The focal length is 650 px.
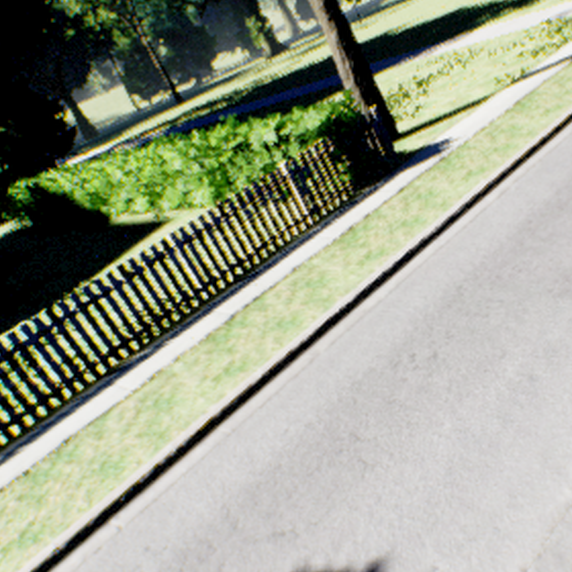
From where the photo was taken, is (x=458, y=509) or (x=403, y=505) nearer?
(x=458, y=509)

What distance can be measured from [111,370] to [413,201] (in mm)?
5401

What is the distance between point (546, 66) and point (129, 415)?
12.8 metres

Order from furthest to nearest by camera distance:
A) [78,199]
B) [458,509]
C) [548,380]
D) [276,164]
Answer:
[78,199] → [276,164] → [548,380] → [458,509]

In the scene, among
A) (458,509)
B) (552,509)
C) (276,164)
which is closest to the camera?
(552,509)

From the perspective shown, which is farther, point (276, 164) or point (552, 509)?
point (276, 164)

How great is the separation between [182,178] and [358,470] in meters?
13.9

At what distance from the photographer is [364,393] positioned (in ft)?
21.9

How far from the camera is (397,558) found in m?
4.54

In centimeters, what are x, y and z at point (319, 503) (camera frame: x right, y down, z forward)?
(32, 182, 552)

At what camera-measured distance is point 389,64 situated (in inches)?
1174

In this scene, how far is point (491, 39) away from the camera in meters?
23.4

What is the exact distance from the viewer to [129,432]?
27.2 feet

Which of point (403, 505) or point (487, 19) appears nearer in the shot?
point (403, 505)

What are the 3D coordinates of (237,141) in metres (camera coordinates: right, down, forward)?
(-0.90, -3.14, 14.89)

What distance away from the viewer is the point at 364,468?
18.4ft

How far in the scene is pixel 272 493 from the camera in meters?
5.99

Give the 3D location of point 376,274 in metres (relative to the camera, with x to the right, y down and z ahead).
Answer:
(1.29, -0.16, 8.90)

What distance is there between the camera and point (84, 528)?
6.94 meters

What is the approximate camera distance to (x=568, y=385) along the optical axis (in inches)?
202

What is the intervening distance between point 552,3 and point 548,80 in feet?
45.8

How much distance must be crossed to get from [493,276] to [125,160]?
1457 cm

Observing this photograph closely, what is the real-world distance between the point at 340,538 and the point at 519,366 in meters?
2.19
